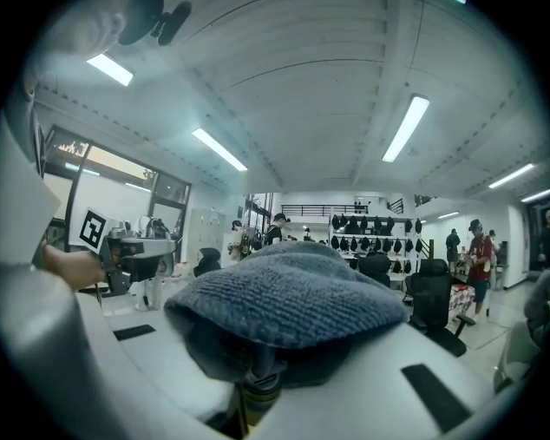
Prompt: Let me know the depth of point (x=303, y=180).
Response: Around 3.55m.

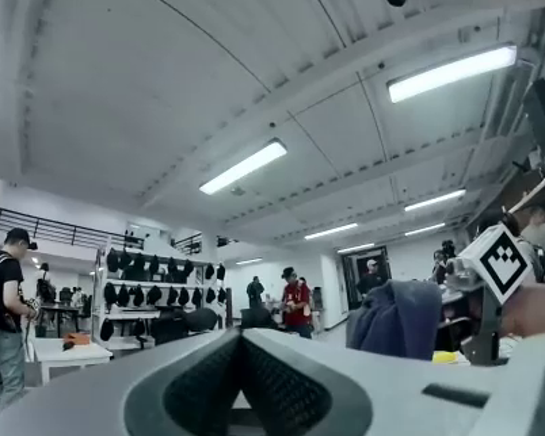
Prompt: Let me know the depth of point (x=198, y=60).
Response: Around 1.34m.

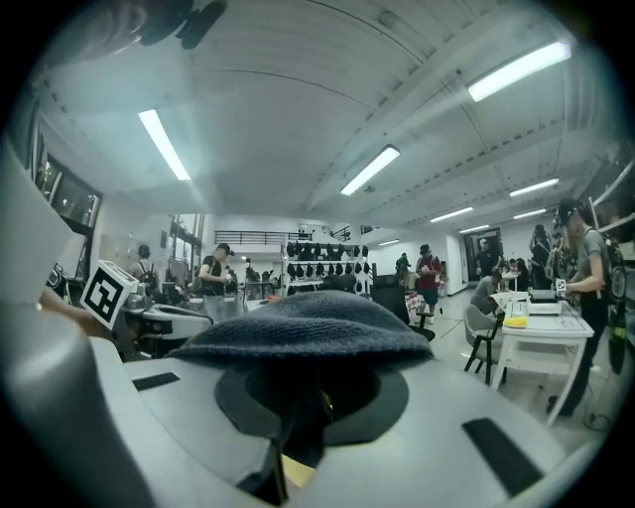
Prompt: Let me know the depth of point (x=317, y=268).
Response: Around 3.09m.

